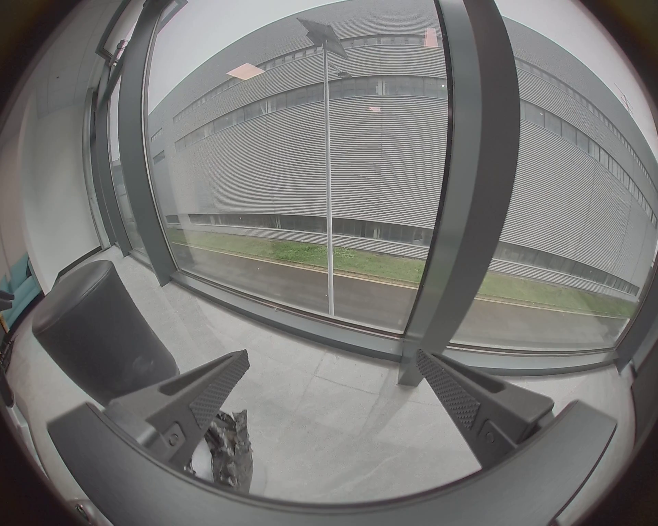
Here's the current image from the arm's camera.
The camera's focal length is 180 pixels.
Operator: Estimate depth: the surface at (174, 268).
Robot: 94.6 centimeters
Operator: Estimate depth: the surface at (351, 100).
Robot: 30.0 centimeters
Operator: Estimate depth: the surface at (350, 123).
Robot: 32.8 centimeters
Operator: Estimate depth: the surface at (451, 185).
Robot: 28.1 centimeters
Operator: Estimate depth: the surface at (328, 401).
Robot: 42.9 centimeters
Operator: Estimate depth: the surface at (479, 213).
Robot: 19.4 centimeters
